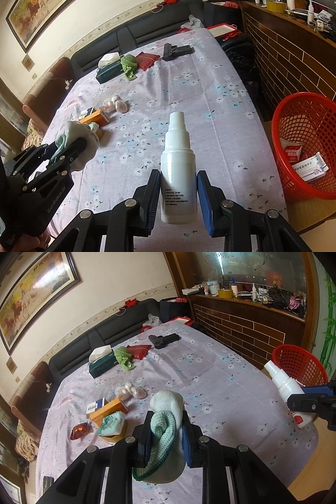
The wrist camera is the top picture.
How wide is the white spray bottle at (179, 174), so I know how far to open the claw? 2.7 cm
